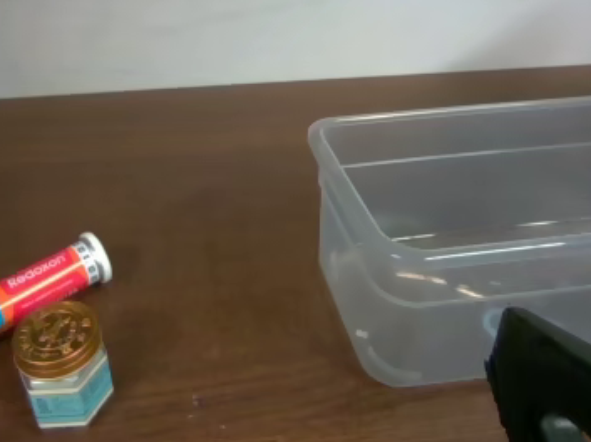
Operator: Would you be wrong to say the orange tube at (24, 288) is in neither the centre nor the right of the picture?
Robot: no
Operator: Is a rightward sweep from the image centre the one that risks meeting the small gold-lidded jar at (62, 364)?
Robot: no
Operator: To approach the orange tube at (24, 288) from its side facing away from the gripper, should you come in from the right or left, in the camera's view?
Robot: left
